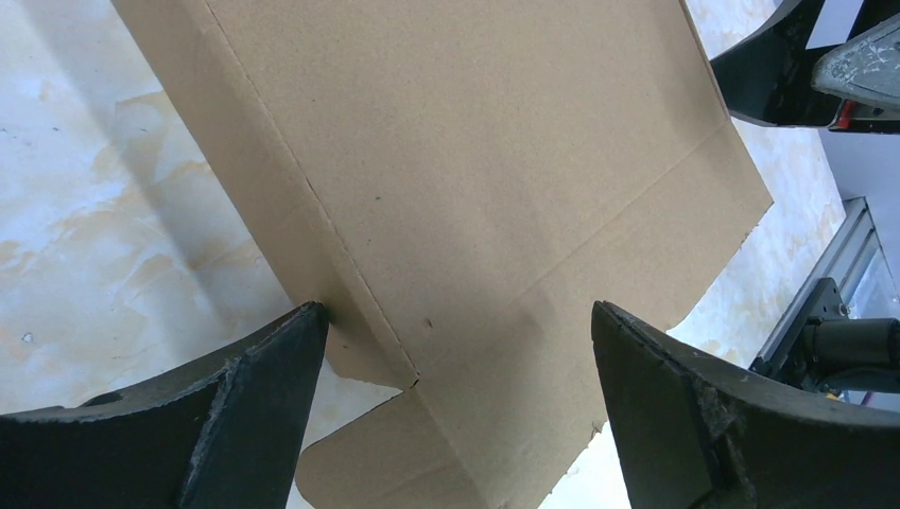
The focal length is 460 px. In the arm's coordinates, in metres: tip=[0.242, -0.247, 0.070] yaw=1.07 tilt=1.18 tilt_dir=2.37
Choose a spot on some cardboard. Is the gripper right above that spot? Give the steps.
Cardboard: at (477, 154)
Where the gripper would land: (457, 314)
Error right in the image: about 0.006 m
Error up in the image: about 0.057 m
Image right, in the arm's axes = (cos(yaw), sin(yaw)) = (cos(1.07), sin(1.07)) = (0.480, 0.877)
Image up, in the arm's axes = (-sin(yaw), cos(yaw)) = (-0.877, 0.480)
Move = error right * image right + error up * image up = 0.006 * (0.480, 0.877) + 0.057 * (-0.877, 0.480) = (-0.047, 0.033) m
Target = tip + move = (0.242, -0.247) + (-0.047, 0.033) = (0.195, -0.214) m
Length of the move = sqrt((-0.047)^2 + 0.033^2) = 0.057 m
Lined up (within 0.02 m)? 0.057 >= 0.02, so no
